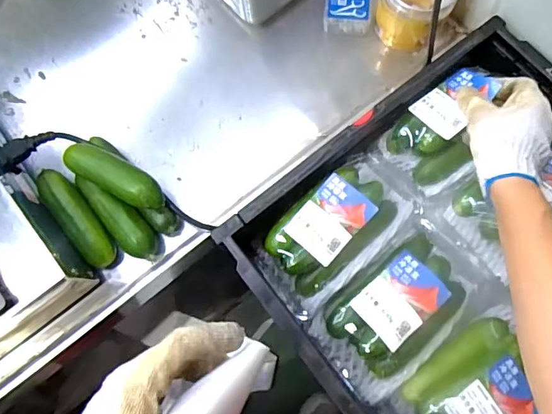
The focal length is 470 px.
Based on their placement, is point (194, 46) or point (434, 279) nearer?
point (434, 279)

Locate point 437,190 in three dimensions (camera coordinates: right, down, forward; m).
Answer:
(0.175, -0.021, 0.512)

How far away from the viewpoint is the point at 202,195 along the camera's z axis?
554 millimetres

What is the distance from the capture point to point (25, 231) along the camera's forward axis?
1.591 feet

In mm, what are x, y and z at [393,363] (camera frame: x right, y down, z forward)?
(116, 149, 485)

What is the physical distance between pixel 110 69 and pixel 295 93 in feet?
0.794

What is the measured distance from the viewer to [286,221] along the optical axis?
19.68 inches

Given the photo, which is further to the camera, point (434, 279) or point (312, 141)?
point (312, 141)

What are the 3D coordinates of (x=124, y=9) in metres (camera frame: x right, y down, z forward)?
(-0.204, -0.270, 0.616)

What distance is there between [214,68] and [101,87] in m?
0.146

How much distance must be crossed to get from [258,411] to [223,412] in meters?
1.030

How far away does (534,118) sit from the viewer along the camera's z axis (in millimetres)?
417

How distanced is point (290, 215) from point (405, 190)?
132mm

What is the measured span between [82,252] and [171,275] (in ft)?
0.339

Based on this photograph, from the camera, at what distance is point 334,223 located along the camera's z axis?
485 mm

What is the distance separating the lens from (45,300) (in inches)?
20.35

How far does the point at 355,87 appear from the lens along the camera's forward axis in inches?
22.62

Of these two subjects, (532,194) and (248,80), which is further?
(248,80)

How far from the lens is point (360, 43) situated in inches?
23.06

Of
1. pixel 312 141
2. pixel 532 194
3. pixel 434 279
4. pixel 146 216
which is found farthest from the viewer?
pixel 312 141

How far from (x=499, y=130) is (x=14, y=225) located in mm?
469

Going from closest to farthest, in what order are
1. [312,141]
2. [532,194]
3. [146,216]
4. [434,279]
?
[532,194], [434,279], [146,216], [312,141]

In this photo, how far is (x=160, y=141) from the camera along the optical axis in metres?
0.573
